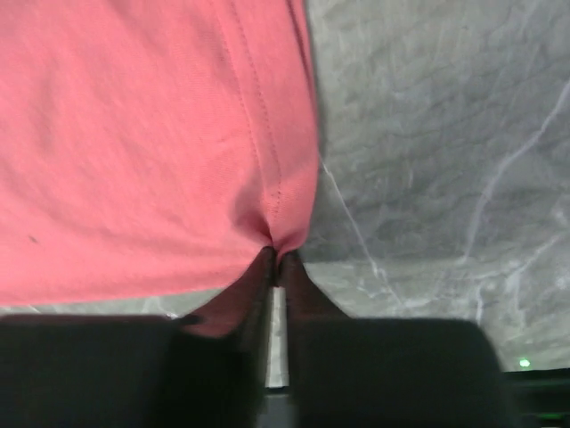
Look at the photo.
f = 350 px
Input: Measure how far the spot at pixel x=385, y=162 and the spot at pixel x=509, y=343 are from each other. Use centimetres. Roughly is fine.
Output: 11 cm
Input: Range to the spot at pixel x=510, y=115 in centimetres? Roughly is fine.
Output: 10 cm
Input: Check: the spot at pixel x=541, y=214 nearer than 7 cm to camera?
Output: No
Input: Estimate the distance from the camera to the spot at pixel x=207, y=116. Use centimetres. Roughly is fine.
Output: 12 cm
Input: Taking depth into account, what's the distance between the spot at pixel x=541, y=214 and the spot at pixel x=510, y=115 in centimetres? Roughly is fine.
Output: 4 cm
